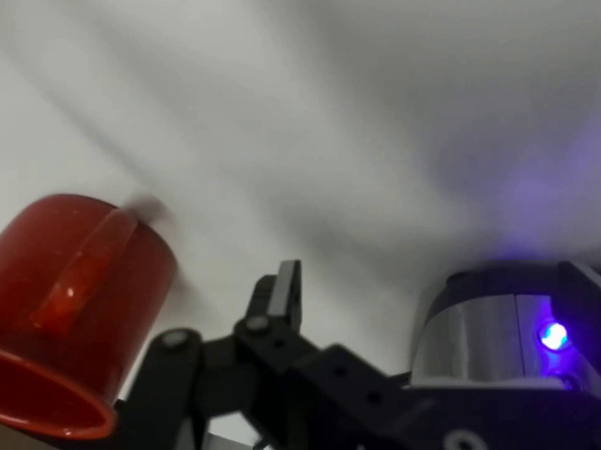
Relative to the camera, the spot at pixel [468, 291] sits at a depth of 7.2 inches.
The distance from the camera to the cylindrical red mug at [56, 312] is 7.1 inches.
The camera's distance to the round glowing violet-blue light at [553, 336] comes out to 6.1 inches.
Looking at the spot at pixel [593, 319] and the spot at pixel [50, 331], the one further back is the spot at pixel [50, 331].
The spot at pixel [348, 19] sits 5.2 inches from the camera.
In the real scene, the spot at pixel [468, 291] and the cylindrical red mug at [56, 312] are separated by 6.3 inches, point to point.
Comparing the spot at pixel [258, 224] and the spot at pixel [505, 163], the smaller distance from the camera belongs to the spot at pixel [505, 163].
